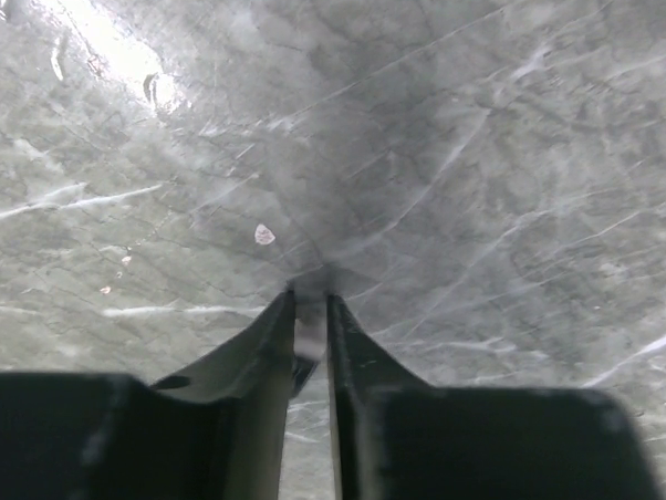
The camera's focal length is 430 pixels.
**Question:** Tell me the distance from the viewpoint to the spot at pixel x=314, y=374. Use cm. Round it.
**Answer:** 17 cm.

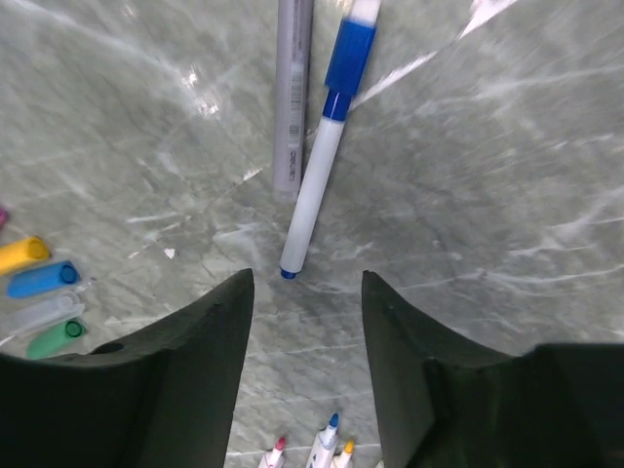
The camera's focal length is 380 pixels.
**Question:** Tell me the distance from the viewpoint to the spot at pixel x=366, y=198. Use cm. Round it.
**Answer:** 16 cm.

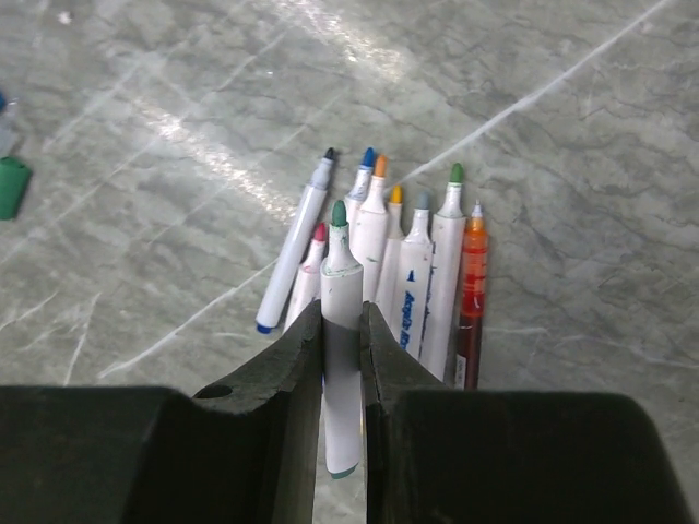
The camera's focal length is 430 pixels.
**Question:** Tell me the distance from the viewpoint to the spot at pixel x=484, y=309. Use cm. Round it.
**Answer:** 18 cm.

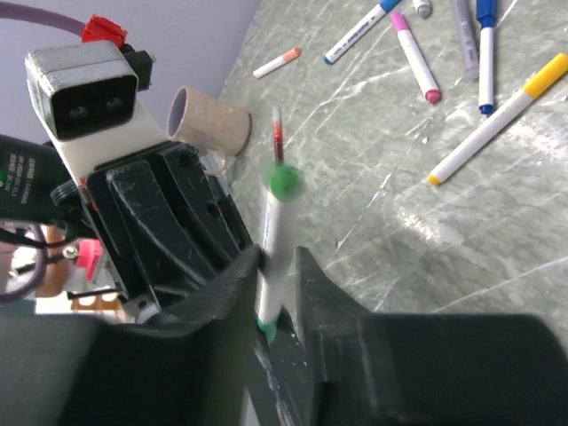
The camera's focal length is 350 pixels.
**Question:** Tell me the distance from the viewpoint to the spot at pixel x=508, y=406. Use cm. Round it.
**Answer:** 3 cm.

